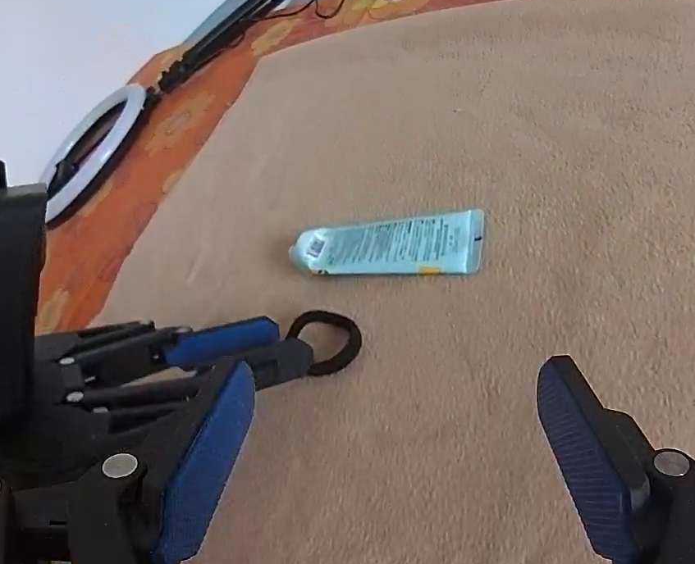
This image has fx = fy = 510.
Which sits in front relative to the camera, pixel (304, 11) or pixel (185, 271)?
Pixel (185, 271).

Find the depth of pixel (577, 106). Report lengths in cm.
24.9 centimeters.

Kindly provide the distance between pixel (229, 16) and pixel (577, 106). Report lengths in cm.
53.3 centimeters.

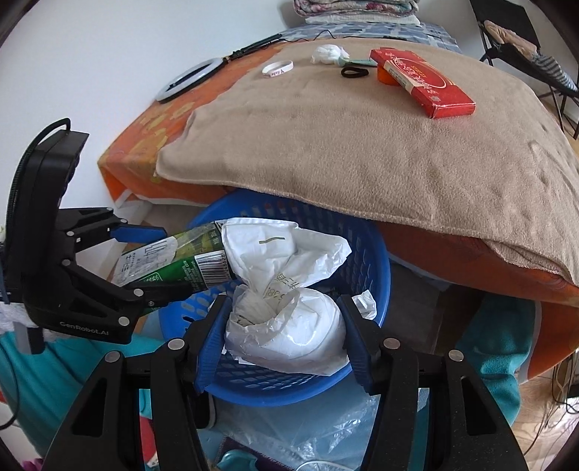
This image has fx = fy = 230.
Which sits in front relative to the camera, pixel (199, 304) or pixel (414, 274)?
Pixel (199, 304).

Find the depth of pixel (226, 430). Report lengths in cm.
32.1 centimeters.

Kindly provide the distance between pixel (275, 289) and pixel (137, 370). Report lengths in cm.
8.1 centimeters.

